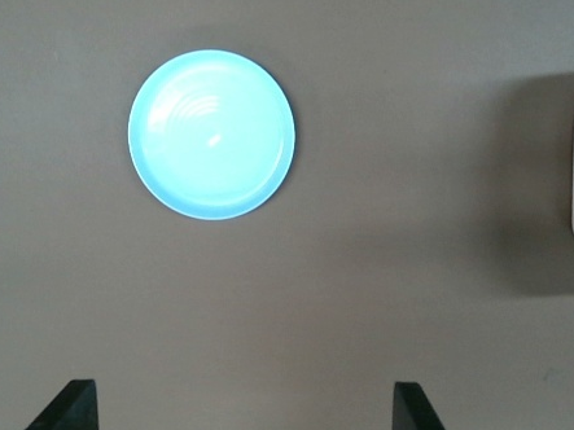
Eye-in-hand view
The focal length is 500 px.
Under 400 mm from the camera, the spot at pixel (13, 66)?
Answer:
No.
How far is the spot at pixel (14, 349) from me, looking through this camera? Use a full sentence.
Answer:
From the viewpoint of this photo, the spot at pixel (14, 349) is 617 mm away.
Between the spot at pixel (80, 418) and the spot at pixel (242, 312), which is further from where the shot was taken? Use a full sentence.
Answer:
Comparing the spot at pixel (80, 418) and the spot at pixel (242, 312), the more distant object is the spot at pixel (242, 312).
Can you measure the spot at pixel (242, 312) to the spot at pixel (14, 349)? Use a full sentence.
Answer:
The 3D distance between the spot at pixel (242, 312) and the spot at pixel (14, 349) comes to 292 mm.
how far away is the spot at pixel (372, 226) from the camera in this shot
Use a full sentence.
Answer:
The estimated depth of the spot at pixel (372, 226) from the camera is 592 mm.
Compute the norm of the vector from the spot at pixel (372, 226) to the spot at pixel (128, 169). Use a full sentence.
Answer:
distance from the spot at pixel (372, 226) to the spot at pixel (128, 169) is roughly 291 mm
